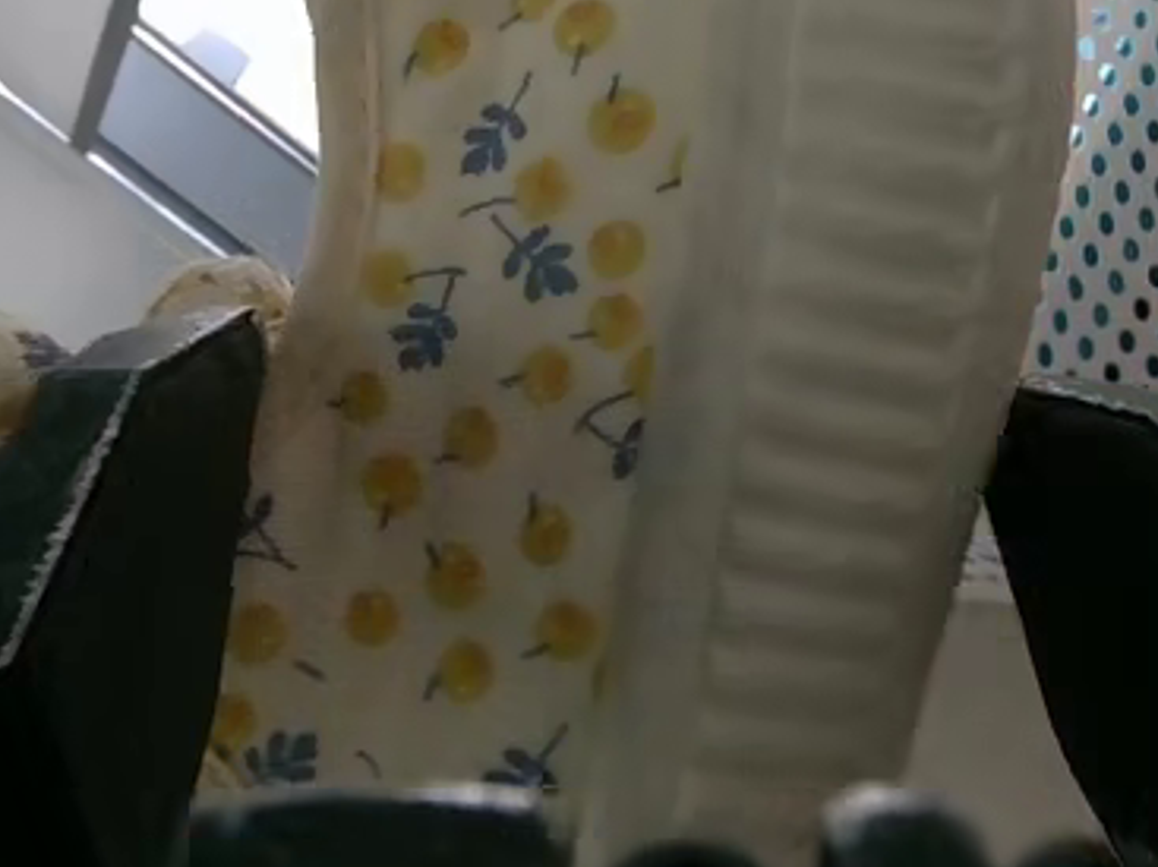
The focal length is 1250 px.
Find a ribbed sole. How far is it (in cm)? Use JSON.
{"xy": [881, 146], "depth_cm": 9.1}
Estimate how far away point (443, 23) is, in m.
0.112
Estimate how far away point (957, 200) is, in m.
0.090
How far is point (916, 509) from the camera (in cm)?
9.0
